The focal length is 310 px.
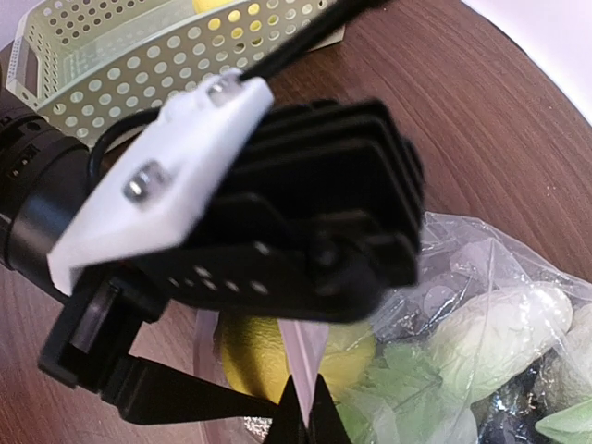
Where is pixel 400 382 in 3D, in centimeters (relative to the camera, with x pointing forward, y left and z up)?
(12.2, -4.4, -7.2)

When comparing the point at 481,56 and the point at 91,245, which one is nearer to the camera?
the point at 91,245

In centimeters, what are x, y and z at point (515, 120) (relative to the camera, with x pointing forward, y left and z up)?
(23.8, -20.3, 9.4)

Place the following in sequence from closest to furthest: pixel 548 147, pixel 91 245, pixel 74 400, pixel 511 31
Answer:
pixel 91 245 → pixel 74 400 → pixel 548 147 → pixel 511 31

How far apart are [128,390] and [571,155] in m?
0.375

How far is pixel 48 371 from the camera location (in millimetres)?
63

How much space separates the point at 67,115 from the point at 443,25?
14.65 inches

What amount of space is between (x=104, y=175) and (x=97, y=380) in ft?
0.225

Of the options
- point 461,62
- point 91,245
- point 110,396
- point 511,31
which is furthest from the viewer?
point 511,31

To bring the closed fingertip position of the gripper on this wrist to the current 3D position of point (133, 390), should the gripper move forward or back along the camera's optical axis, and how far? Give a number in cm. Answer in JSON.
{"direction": "back", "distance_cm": 1.8}

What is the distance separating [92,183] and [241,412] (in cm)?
9.8

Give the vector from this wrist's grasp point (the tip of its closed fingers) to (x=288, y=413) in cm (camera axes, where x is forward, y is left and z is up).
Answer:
(-2.4, 0.5, 0.6)

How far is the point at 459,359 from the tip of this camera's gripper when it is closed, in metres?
0.075

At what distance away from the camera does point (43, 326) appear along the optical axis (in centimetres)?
17.6

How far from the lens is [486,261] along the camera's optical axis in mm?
184

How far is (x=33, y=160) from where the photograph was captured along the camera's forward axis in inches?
3.10

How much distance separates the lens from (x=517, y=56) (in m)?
0.273

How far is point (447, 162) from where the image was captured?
0.221 meters

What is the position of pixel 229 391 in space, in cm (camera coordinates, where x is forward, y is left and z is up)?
(10.0, 2.5, -6.2)

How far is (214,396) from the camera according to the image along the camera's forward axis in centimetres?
9.4

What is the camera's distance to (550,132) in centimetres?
23.6

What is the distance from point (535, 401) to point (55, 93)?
0.353 m

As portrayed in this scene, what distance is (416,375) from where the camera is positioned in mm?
123

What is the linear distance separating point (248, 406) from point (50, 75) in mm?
333

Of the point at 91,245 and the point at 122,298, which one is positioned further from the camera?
the point at 122,298

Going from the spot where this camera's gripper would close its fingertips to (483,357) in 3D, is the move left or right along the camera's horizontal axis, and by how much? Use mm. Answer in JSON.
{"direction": "right", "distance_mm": 82}
